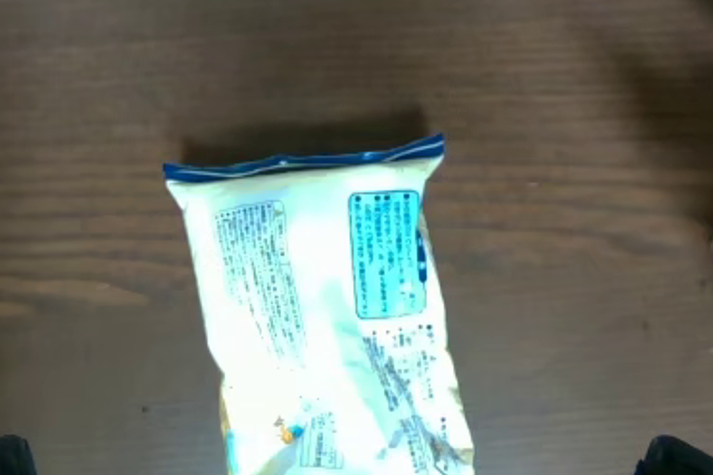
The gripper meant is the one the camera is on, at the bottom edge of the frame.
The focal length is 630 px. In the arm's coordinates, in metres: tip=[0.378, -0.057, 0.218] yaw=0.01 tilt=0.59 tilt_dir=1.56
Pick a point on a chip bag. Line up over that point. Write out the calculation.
Chip bag: at (319, 293)
Going straight down, the gripper lands at: (322, 384)
Offset right in the picture ≈ -0.002 m
Offset up in the picture ≈ 0.040 m
Picture right, in the arm's axes = (cos(yaw), sin(yaw)) = (cos(0.01), sin(0.01)) = (1.000, 0.010)
Picture up, in the arm's axes = (-sin(yaw), cos(yaw)) = (-0.010, 1.000)
Move = offset right × picture right + offset up × picture up = -0.002 × (1.000, 0.010) + 0.040 × (-0.010, 1.000) = (-0.002, 0.040) m
Goal = tip + move = (0.378, -0.057) + (-0.002, 0.040) = (0.376, -0.017) m
Distance to move = √((-0.002)² + 0.040²) = 0.040 m
Lined up already (within 0.02 m)? 0.040 ≥ 0.02, so no
